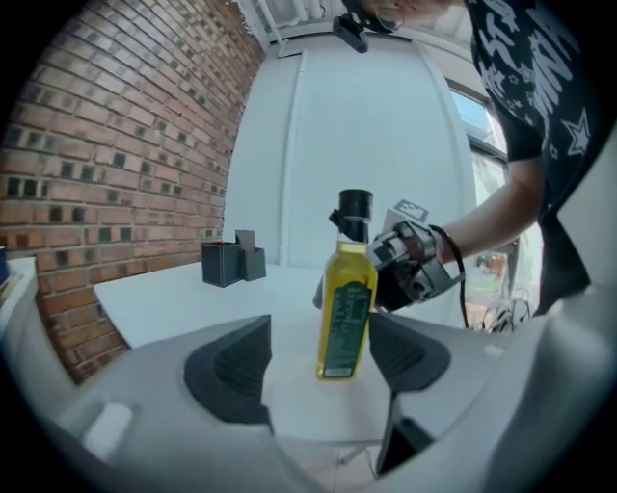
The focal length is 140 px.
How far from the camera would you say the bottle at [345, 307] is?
Maybe 11.8 cm.
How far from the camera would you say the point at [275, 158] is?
Maybe 66.7 cm.
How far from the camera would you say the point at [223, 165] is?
Maybe 66.4 cm.
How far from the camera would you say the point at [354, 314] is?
Maybe 11.8 cm.
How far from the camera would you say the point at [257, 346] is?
Maybe 7.0 cm.
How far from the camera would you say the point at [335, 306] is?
Maybe 12.0 cm.
